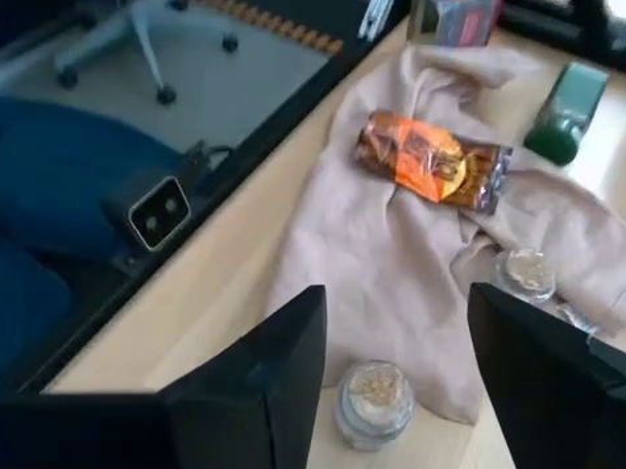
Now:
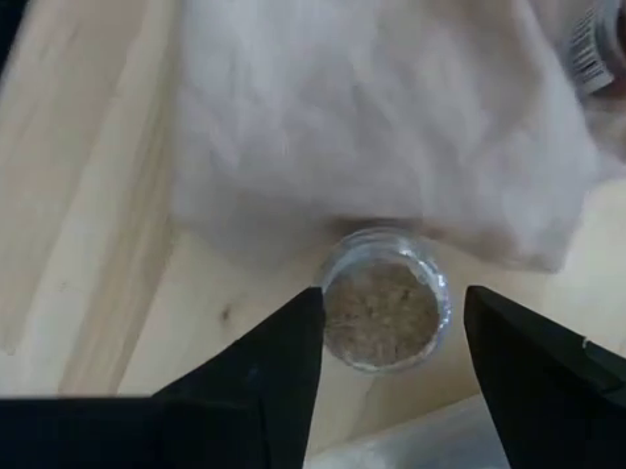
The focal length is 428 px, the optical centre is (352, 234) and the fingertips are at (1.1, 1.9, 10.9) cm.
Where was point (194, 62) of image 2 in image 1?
[286, 272]
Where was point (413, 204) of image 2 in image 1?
[391, 355]
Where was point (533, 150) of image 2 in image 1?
[453, 336]
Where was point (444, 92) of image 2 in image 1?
[408, 303]
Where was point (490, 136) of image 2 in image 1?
[431, 325]
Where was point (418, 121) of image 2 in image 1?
[396, 314]
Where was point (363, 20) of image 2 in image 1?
[369, 269]
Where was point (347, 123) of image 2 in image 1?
[360, 312]
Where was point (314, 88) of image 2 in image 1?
[343, 294]
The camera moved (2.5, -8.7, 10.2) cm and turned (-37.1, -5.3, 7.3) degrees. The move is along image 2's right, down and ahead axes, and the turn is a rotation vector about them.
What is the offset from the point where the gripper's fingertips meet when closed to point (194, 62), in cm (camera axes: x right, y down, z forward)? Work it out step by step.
In image 1: (286, 272)
Lens distortion: small
With the camera's turn undone = (286, 272) rotated by (37.1, 5.3, -7.3) degrees = (306, -24)
Shift in x = 306 - 194 = 112 px
Pixels from centre = 306 - 352 = -46 px
Depth = (focal length * move right - pixels from centre * move ahead) / shift = (428 * 2.5 - (-46) * 10.2) / 112 = (1070 - (-469.2)) / 112 = 1539.2 / 112 = 13.7 cm
Right of the camera = (x - centre x) * depth / focal length = (194 - 352) * 13.7 / 428 = -5.1 cm
Down from the camera = (y - centre y) * depth / focal length = (62 - 234) * 13.7 / 428 = -5.5 cm
Offset = (right, down, depth) - fingertips = (-5.1, -5.5, 13.7) - (1.1, 1.9, 10.9) = (-6.2, -7.4, 2.8) cm
Would closing now pinch that exact spot? no
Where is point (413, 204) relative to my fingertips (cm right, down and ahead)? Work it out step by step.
In image 1: (391, 355)
Lens distortion: small
With the camera's turn undone = (391, 355) rotated by (37.1, 5.3, -7.3) degrees = (432, 58)
Shift in y = 58 - 204 = -146 px
Pixels from centre = 58 - 234 = -176 px
Depth = (focal length * move down - pixels from centre * move ahead) / shift = (428 * (-8.7) - (-176) * 10.2) / (-146) = (-3723.6 - (-1795.2)) / (-146) = -1928.4 / (-146) = 13.2 cm
Right of the camera = (x - centre x) * depth / focal length = (413 - 352) * 13.2 / 428 = 1.9 cm
Down from the camera = (y - centre y) * depth / focal length = (204 - 234) * 13.2 / 428 = -0.9 cm
Offset = (right, down, depth) - fingertips = (1.9, -0.9, 13.2) - (1.1, 1.9, 10.9) = (0.8, -2.8, 2.3) cm
Would closing now pinch that exact spot? no
